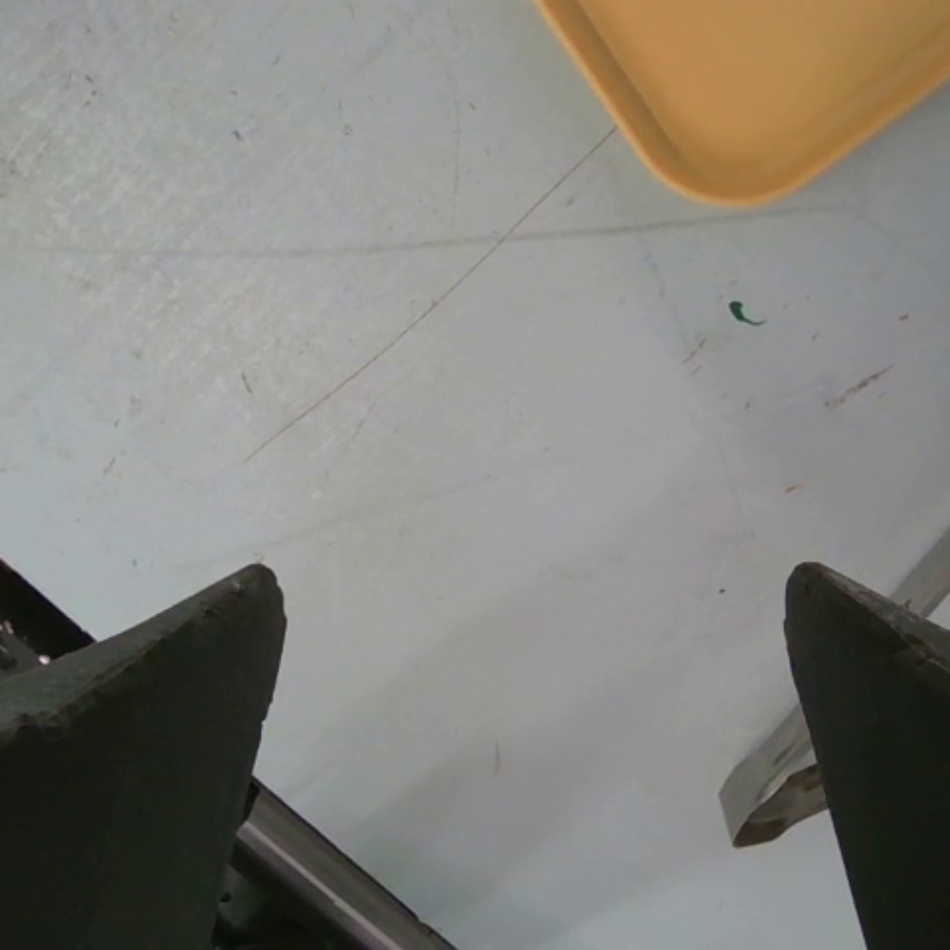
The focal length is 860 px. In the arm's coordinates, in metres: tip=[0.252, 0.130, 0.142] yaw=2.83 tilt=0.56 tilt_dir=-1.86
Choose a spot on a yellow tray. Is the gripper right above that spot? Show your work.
Yellow tray: pixel (751, 88)
Spot straight below the gripper: (541, 395)
Error right in the image: about 0.062 m
Error up in the image: about 0.090 m
Image right, in the arm's axes = (cos(yaw), sin(yaw)) = (cos(2.83), sin(2.83)) = (-0.952, 0.307)
Image up, in the arm's axes = (-sin(yaw), cos(yaw)) = (-0.307, -0.952)
Move = error right * image right + error up * image up = 0.062 * (-0.952, 0.307) + 0.090 * (-0.307, -0.952) = (-0.087, -0.067) m
Goal = tip + move = (0.252, 0.130) + (-0.087, -0.067) = (0.165, 0.063) m
Distance to move = sqrt((-0.087)^2 + (-0.067)^2) = 0.110 m
Lined up (within 0.02 m)? 0.110 >= 0.02, so no
